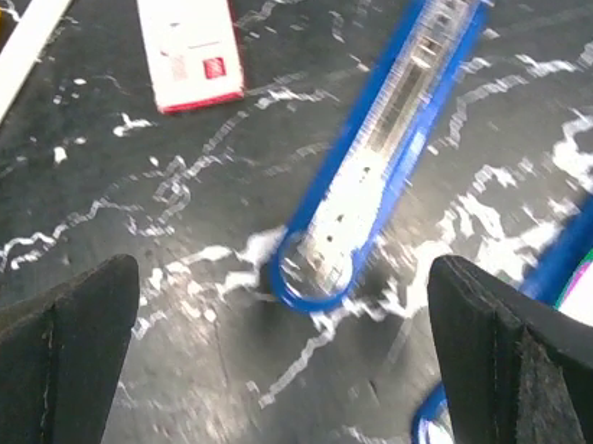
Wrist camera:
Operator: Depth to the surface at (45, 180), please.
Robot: About 0.255 m
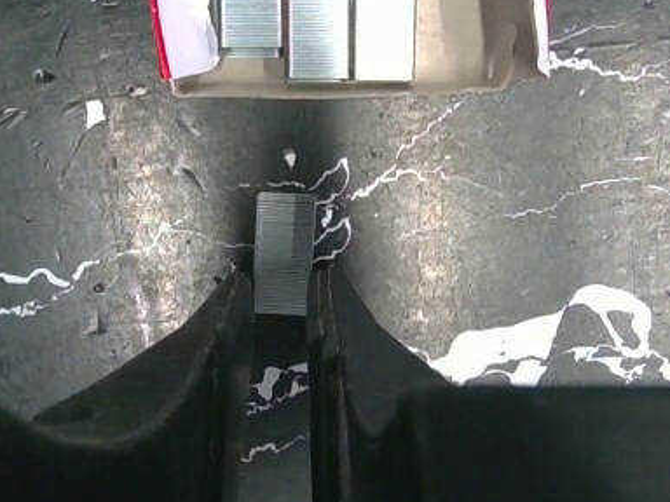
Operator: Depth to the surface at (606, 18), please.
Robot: About 0.145 m
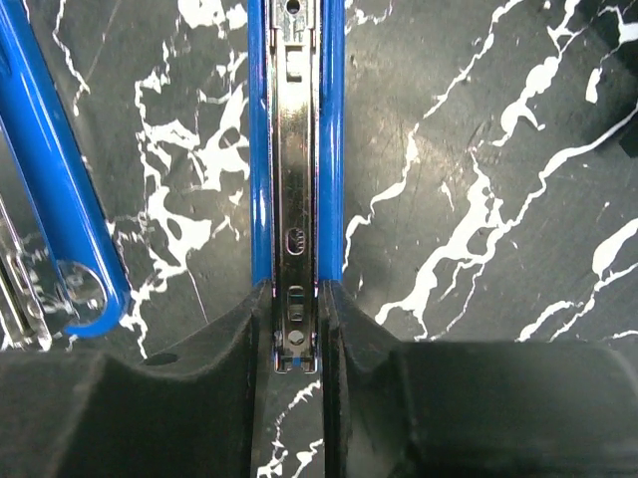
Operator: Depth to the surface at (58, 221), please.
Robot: About 0.148 m
